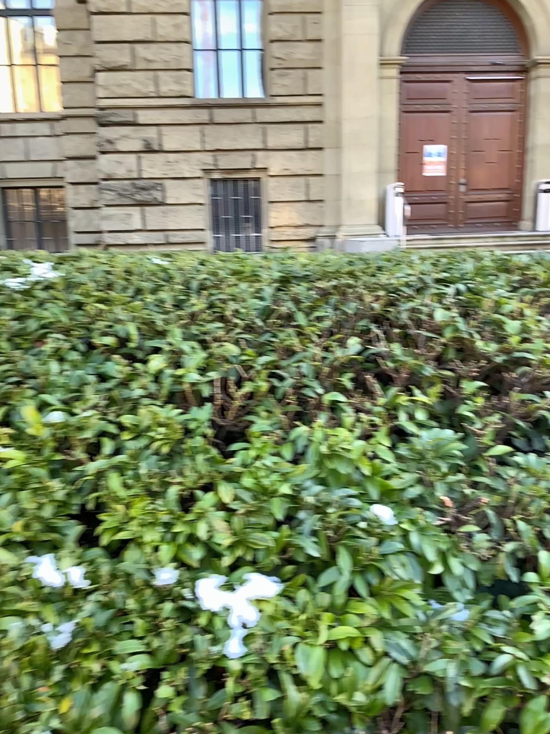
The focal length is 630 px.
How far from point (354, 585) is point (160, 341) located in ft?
3.18

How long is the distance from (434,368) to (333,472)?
913mm

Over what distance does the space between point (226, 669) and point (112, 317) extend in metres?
1.18

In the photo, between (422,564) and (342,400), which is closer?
(422,564)

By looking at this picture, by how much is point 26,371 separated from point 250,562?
0.90m

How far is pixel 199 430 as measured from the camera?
1.70 m

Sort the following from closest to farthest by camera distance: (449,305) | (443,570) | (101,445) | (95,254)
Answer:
1. (443,570)
2. (101,445)
3. (449,305)
4. (95,254)

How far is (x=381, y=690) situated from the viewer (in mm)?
1253

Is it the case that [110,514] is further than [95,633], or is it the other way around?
[110,514]

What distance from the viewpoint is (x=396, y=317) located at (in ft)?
7.49

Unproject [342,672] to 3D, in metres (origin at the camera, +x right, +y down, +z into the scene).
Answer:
(0.13, 0.60, 1.26)

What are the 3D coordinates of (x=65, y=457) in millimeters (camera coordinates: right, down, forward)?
(-536, 231, 1611)

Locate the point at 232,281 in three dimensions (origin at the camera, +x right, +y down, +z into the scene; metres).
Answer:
(-0.16, -0.31, 2.32)

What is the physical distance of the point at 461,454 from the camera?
1.78 meters

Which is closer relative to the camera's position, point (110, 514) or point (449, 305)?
point (110, 514)

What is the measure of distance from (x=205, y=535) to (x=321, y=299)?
3.61ft

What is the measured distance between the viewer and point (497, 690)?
1235mm

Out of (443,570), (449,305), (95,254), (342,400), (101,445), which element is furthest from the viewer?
(95,254)

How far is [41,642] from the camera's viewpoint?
127cm

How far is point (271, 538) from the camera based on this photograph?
1.43 m

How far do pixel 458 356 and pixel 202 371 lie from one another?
0.99 meters

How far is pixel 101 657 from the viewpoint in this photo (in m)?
1.26

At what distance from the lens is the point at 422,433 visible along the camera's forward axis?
1.67 meters
